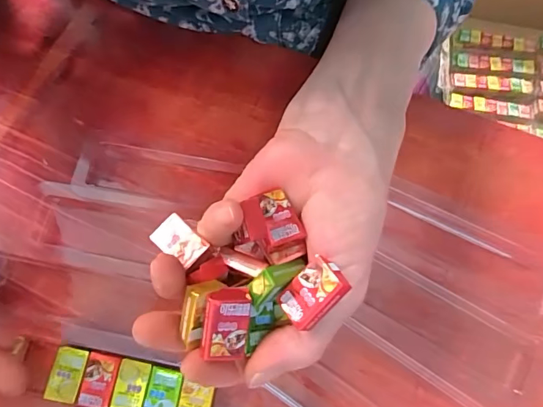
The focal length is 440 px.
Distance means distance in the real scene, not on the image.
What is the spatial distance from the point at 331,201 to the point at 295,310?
0.045 metres

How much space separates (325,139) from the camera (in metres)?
0.187

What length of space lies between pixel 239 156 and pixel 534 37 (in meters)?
0.716

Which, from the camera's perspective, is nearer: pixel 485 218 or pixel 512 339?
pixel 512 339

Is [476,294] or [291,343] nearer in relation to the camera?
[291,343]

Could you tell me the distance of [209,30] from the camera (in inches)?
12.22

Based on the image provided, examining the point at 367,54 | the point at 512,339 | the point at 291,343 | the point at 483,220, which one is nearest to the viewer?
the point at 291,343

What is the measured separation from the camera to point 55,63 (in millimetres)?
296

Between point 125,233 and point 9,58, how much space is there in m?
0.163

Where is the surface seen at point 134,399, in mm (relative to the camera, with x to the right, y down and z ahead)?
(-69, 98, 214)

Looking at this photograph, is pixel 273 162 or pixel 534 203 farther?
pixel 534 203

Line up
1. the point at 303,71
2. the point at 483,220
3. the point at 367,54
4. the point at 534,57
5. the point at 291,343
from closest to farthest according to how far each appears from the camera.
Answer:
the point at 291,343 → the point at 367,54 → the point at 483,220 → the point at 303,71 → the point at 534,57

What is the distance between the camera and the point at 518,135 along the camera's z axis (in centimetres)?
29.9

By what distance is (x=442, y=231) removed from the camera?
26.8 cm

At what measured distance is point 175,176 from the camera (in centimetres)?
26.9

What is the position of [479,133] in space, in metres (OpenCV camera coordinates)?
(0.136, -0.046, 0.299)

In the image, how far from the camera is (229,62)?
0.306 m

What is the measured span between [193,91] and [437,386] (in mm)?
228

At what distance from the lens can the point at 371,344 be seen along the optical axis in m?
0.239

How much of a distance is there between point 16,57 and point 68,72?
4.2 centimetres

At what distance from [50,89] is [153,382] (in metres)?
0.203

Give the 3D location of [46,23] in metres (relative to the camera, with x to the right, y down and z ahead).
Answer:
(-0.165, -0.132, 0.308)

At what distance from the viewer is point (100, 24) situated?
312 millimetres
